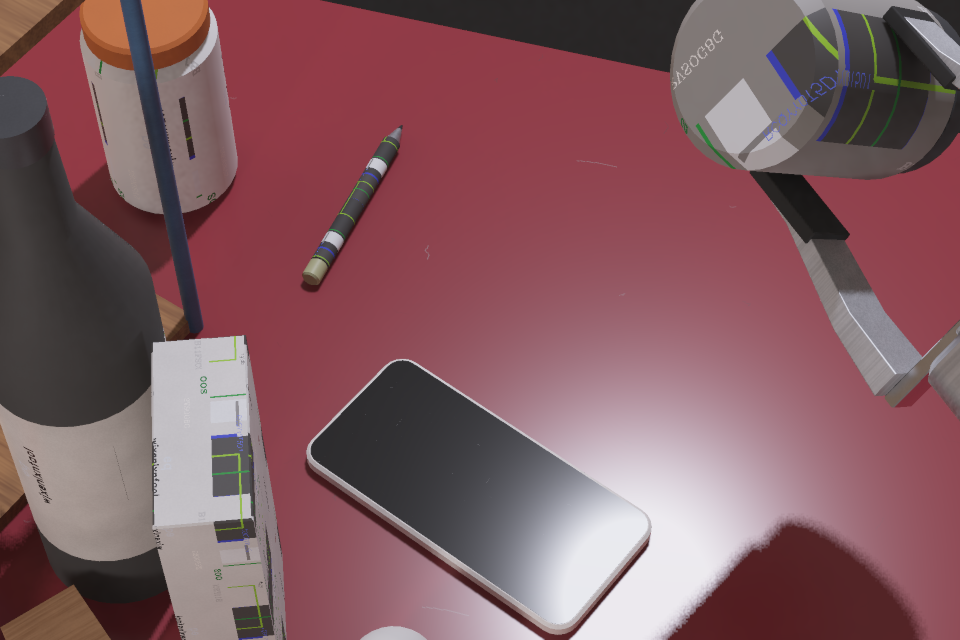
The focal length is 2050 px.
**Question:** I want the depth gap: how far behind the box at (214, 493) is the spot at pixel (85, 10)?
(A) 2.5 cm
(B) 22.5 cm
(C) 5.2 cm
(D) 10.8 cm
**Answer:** (B)

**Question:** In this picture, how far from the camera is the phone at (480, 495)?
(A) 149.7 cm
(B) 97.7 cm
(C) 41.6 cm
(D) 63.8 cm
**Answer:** (B)

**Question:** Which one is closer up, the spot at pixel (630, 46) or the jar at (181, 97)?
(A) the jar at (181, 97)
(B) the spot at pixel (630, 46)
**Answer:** (A)

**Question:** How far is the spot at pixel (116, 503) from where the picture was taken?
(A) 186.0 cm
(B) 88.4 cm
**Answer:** (B)

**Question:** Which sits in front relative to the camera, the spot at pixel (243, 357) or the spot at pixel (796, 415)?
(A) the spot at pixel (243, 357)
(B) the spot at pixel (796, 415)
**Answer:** (A)

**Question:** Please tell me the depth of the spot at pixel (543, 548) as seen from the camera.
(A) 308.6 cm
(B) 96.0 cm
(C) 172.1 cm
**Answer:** (B)

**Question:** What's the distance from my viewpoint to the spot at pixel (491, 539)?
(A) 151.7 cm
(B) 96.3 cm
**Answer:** (B)

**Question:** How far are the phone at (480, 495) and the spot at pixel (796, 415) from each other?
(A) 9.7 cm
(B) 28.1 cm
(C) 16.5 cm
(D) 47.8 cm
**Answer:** (C)

